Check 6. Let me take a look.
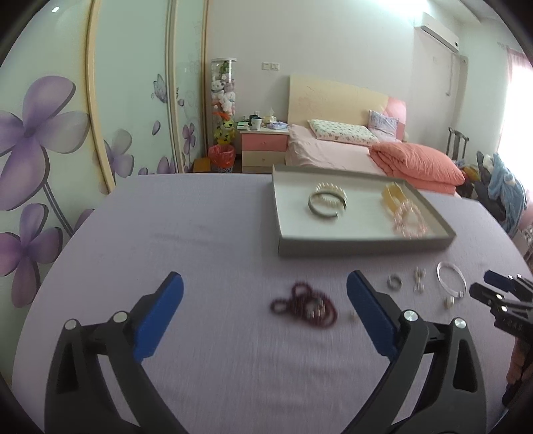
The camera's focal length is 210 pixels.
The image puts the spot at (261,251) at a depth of 26 centimeters.
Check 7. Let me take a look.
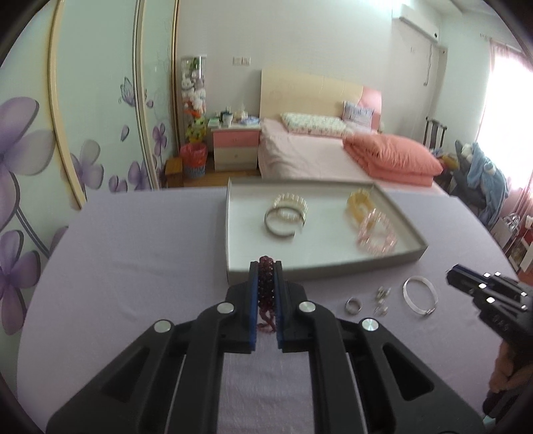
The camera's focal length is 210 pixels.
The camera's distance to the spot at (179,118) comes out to 181 centimeters.
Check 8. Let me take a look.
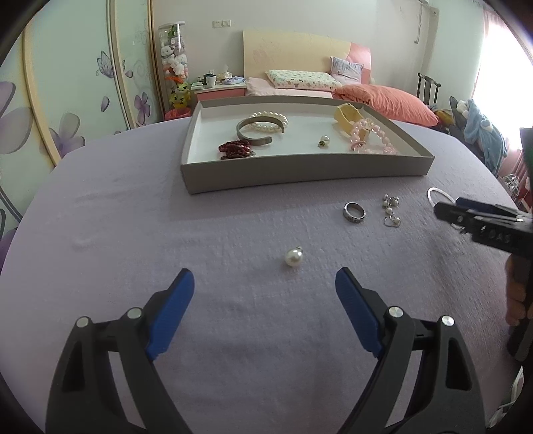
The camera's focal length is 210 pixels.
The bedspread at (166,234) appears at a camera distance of 16 centimeters.
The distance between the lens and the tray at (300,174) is 19 centimeters.
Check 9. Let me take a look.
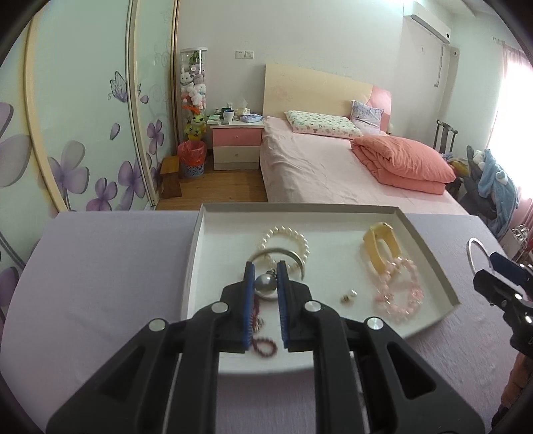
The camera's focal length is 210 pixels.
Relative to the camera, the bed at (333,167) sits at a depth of 117 centimeters.
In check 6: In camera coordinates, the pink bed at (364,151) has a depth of 160 centimeters.
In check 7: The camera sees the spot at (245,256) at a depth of 28 centimeters.
